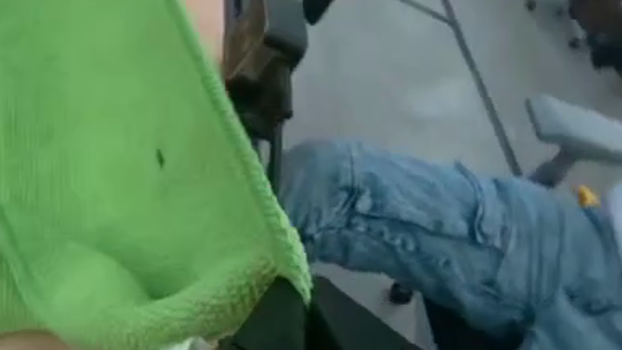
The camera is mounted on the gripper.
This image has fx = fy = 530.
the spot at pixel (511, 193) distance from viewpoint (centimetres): 79.8
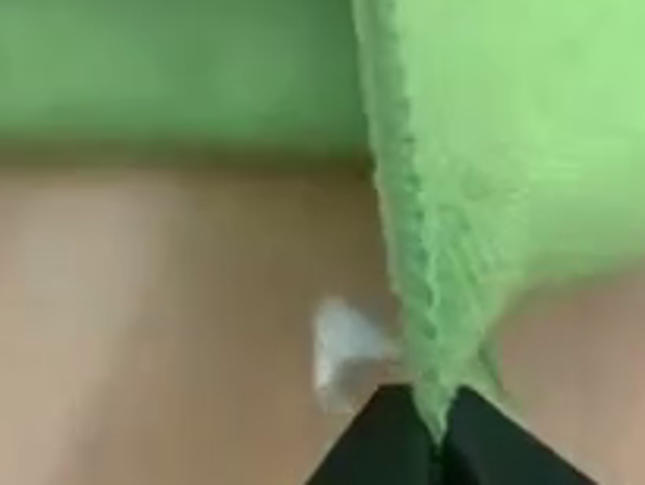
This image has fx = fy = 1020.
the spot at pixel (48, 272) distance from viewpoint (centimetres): 15.4
